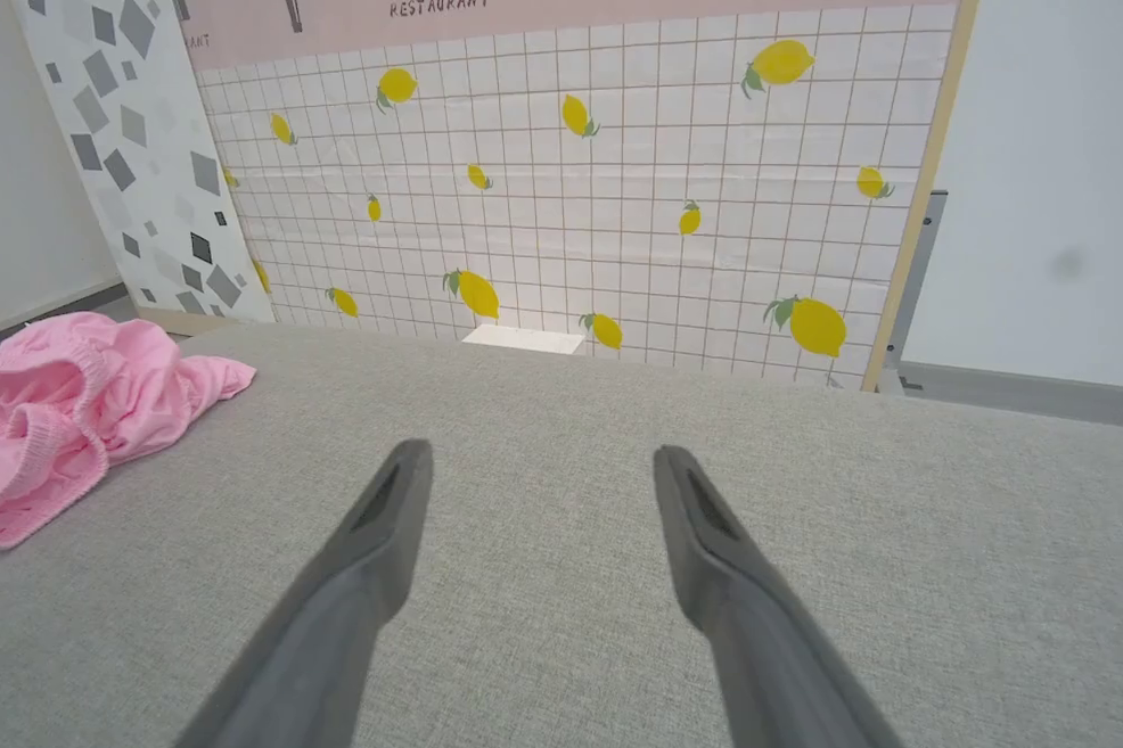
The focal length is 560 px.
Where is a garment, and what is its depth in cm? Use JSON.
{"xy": [79, 421], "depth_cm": 34.6}
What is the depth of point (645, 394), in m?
0.408
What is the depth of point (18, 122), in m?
1.498
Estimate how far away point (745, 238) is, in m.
0.820
